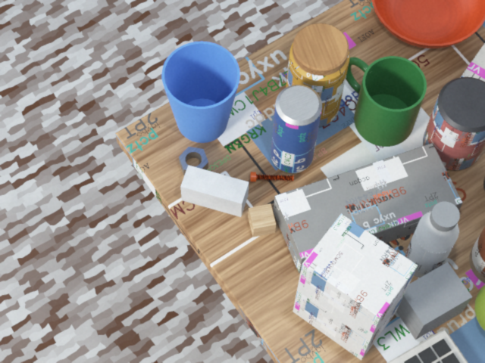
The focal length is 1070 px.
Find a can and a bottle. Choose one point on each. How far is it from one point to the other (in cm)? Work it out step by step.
Can: pixel (295, 128), depth ≈ 121.4 cm
Bottle: pixel (433, 238), depth ≈ 117.4 cm
Offset in the image plane ≈ 19.3 cm
Depth offset = 121.4 - 117.4 = 4.0 cm
Distance = sqrt(offset in the image plane^2 + depth offset^2) = sqrt(19.3^2 + 4.0^2) = 19.7 cm
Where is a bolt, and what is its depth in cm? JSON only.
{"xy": [270, 177], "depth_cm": 131.4}
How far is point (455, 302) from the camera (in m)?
1.200
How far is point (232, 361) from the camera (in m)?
1.972
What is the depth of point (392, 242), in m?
1.290
